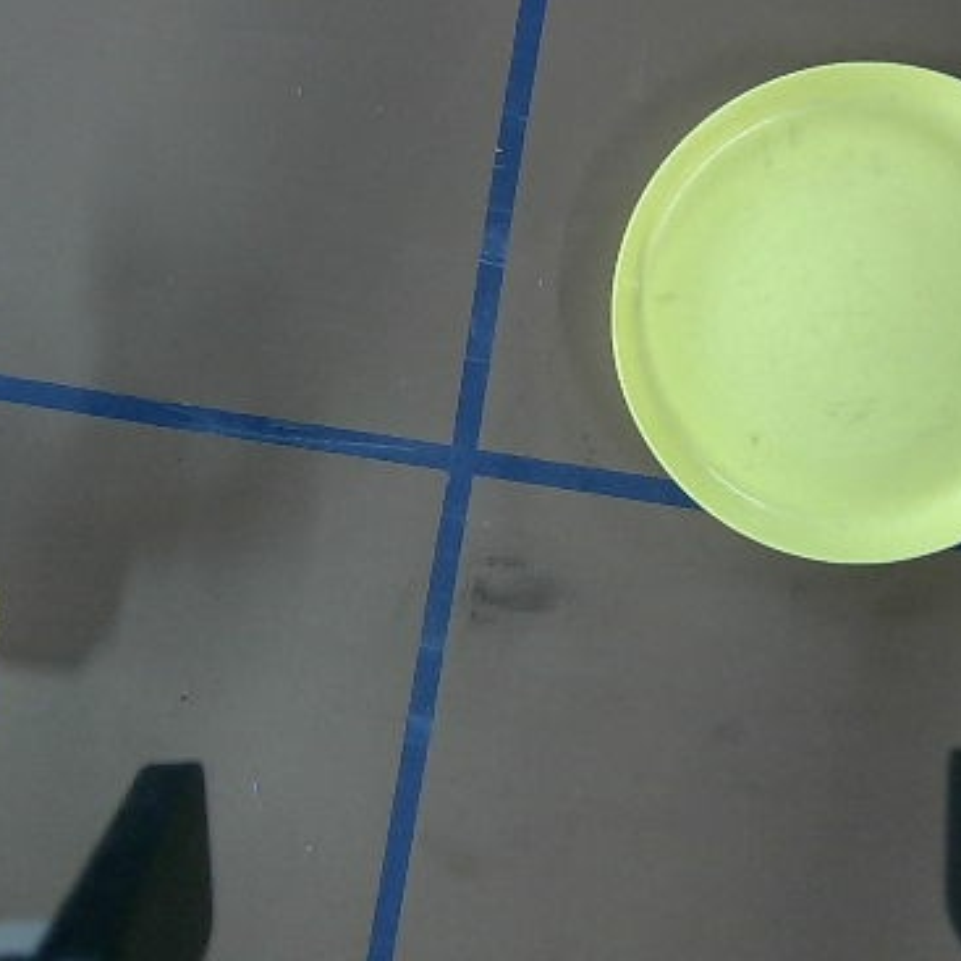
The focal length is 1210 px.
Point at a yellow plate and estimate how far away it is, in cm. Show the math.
Pixel: (865, 318)
Edges: (864, 64), (864, 561)
Size in the image = 561 − 64 = 497 px
True size ≈ 18.5 cm
Distance from the camera = focal length × true size / size in the image = 1210 × 18.5 / 497 = 45.0 cm
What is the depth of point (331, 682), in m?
0.472
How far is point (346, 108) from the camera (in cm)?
46.2
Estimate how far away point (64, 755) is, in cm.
47.4
